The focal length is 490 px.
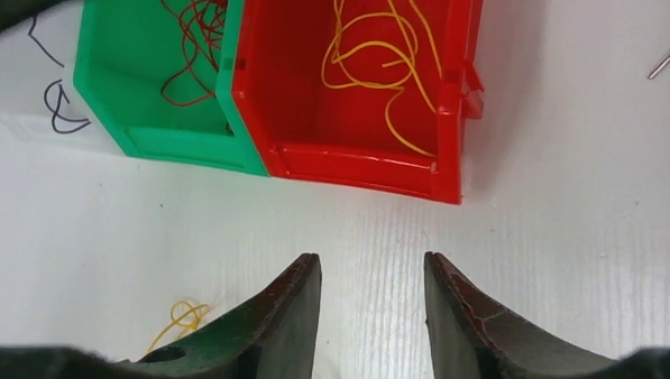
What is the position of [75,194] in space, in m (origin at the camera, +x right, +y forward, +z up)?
(-0.217, 0.426, -0.005)

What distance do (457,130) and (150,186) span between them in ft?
0.86

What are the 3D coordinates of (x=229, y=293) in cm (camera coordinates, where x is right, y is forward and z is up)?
(-7.4, 35.1, -7.4)

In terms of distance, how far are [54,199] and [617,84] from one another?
1.442ft

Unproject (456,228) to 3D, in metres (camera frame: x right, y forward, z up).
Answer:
(0.073, 0.284, -0.023)

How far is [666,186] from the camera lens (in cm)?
23.7

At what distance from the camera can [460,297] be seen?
0.330 ft

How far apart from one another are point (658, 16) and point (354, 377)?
0.27 m

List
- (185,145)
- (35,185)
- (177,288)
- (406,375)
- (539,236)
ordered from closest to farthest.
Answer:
(539,236), (406,375), (185,145), (177,288), (35,185)

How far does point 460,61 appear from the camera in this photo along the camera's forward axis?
0.699 ft

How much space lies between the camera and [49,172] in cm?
44.1

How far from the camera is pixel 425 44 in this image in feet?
0.96

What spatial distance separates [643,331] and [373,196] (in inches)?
6.64

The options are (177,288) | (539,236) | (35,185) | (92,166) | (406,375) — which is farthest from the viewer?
(35,185)

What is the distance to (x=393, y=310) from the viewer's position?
297 millimetres

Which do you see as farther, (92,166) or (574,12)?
(92,166)

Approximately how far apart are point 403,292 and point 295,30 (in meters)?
0.17

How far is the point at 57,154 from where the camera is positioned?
43.8cm

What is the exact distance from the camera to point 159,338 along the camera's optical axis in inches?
14.79

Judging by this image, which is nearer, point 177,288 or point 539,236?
point 539,236

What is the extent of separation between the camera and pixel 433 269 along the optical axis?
0.12 metres

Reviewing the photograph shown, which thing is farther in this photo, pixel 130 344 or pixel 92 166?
pixel 92 166

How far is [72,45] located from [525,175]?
0.38 meters
